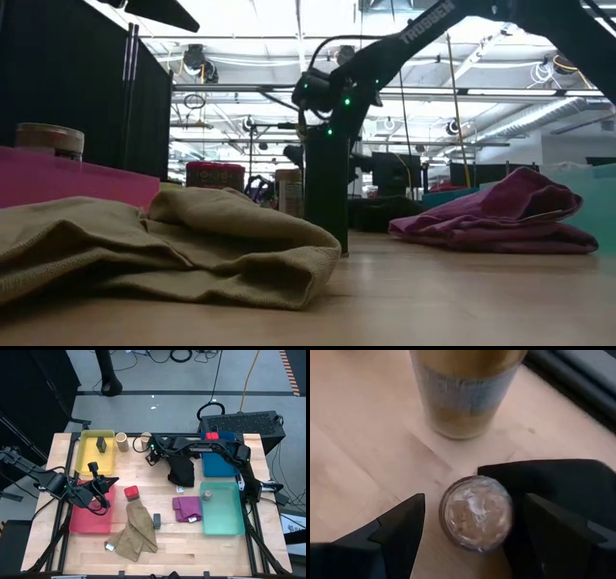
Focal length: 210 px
Taking depth into account, point column 439, row 500 and the tan cylinder @ column 464, row 391 are 0.087m apart.
Between point column 391, row 530 and the tan cylinder @ column 464, row 391, the one lying at greater depth is the tan cylinder @ column 464, row 391.
The z-distance from the camera to point column 439, row 500 is 0.156m.
